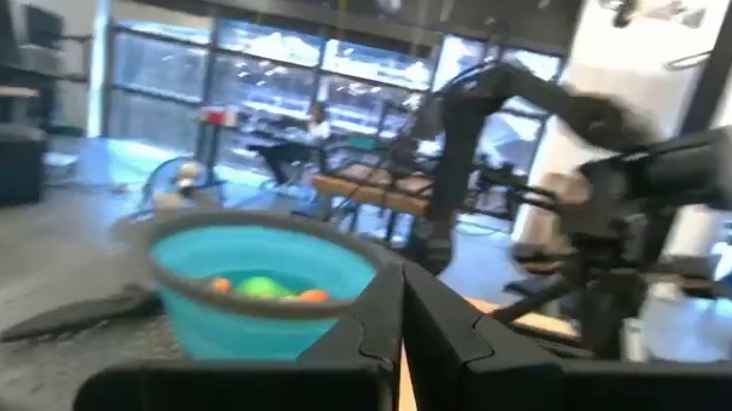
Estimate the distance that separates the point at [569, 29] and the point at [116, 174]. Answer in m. 4.61 metres
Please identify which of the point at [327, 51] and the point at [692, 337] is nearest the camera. the point at [692, 337]
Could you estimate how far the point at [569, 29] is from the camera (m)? 3.67 metres
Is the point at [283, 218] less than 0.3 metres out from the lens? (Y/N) N
